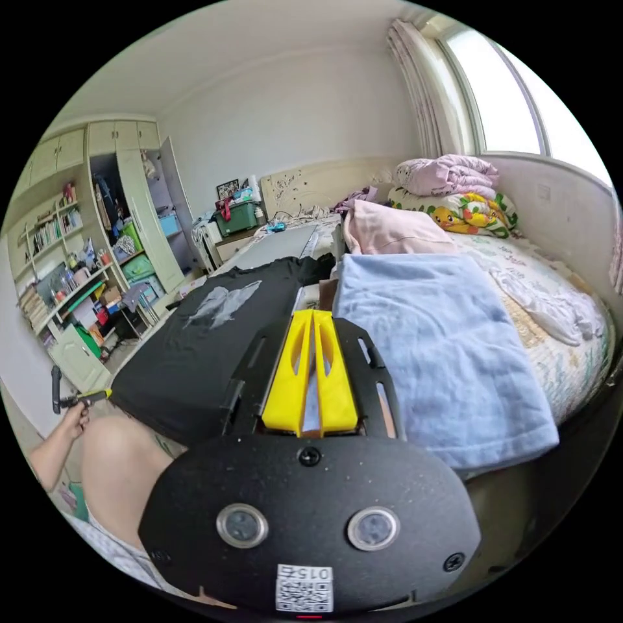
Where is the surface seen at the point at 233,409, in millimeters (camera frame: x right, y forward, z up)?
(-29, 62, -37)

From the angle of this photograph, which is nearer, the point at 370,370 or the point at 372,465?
the point at 372,465

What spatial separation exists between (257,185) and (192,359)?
8.465 ft

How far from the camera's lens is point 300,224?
184.0cm

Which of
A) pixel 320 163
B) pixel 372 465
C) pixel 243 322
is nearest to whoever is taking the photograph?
pixel 372 465

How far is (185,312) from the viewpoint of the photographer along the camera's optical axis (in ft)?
2.13

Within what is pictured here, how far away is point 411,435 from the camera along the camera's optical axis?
0.14m

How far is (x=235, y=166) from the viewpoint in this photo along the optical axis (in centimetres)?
194.2

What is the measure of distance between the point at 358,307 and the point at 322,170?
8.008 feet

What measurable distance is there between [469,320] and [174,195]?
3612mm

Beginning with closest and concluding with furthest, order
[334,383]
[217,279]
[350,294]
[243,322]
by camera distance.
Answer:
1. [334,383]
2. [350,294]
3. [243,322]
4. [217,279]

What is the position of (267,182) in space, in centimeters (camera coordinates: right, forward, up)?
(-55.3, 205.3, 179.1)

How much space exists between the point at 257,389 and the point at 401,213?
0.73 meters

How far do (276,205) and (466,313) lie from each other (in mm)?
2542

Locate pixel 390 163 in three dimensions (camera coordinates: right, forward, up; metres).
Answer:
(1.068, 1.713, 1.941)

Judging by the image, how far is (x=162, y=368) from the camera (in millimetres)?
383

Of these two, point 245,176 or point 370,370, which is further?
point 245,176

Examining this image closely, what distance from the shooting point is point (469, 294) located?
0.23 meters

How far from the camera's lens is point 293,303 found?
516 millimetres

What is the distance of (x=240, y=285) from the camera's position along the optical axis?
0.73 m

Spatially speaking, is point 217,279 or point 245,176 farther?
point 245,176

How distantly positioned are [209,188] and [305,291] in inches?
109.32

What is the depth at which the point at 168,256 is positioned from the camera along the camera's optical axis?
7.184 feet
